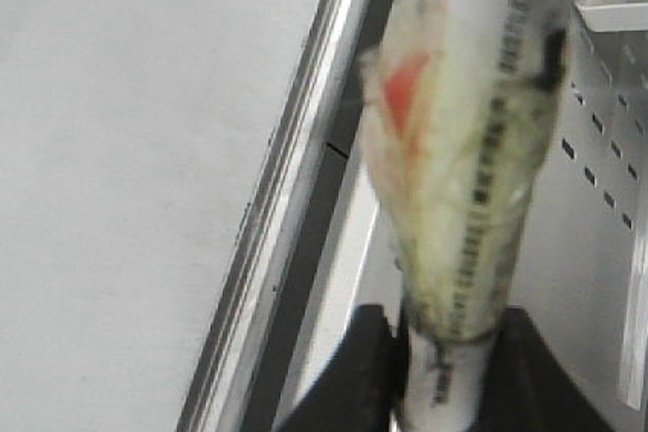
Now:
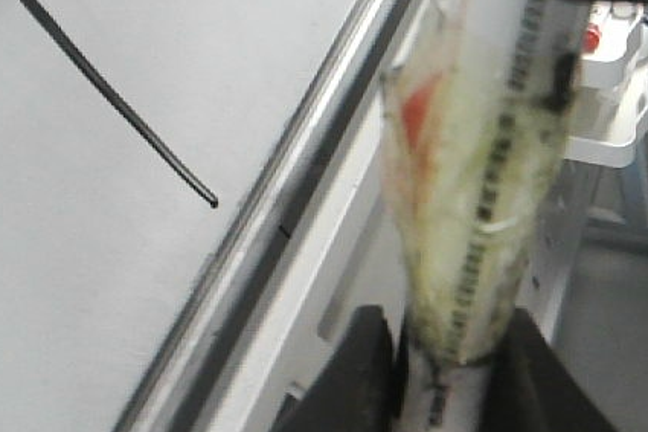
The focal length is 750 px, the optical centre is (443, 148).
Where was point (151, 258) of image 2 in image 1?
[178, 220]
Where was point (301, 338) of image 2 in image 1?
[377, 275]
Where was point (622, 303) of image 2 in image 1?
out of view
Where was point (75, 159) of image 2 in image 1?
[51, 123]
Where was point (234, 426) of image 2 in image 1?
hidden
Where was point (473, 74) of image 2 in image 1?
moved
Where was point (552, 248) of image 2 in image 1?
[643, 131]
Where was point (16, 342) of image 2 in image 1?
[35, 341]
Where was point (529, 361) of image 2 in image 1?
on the gripper
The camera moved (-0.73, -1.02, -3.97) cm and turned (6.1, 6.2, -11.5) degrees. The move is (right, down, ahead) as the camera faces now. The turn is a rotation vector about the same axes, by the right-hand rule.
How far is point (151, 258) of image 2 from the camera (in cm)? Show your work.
Same point in image 1: (178, 220)
Lens distortion: small
With the camera's turn undone = (178, 220) rotated by (-6.1, -6.2, 11.5) degrees = (61, 240)
Disparity in x = 61 − 151 = -90 px
Pixels from centre = 61 − 443 = -382 px
Depth = (focal length × move right − pixels from centre × move ahead) ÷ disparity = (750 × (-0.73) − (-382) × (-3.97)) ÷ (-90) = (-547.5 − 1516.54) ÷ (-90) = -2064.04 ÷ (-90) = 22.9 cm
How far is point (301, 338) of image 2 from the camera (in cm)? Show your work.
Same point in image 1: (377, 275)
Lens distortion: small
With the camera's turn undone = (377, 275) rotated by (-6.1, -6.2, 11.5) degrees = (259, 337)
Disparity in x = 259 − 301 = -42 px
Pixels from centre = 259 − 443 = -184 px
Depth = (focal length × move right − pixels from centre × move ahead) ÷ disparity = (750 × (-0.73) − (-184) × (-3.97)) ÷ (-42) = (-547.5 − 730.48) ÷ (-42) = -1277.98 ÷ (-42) = 30.4 cm
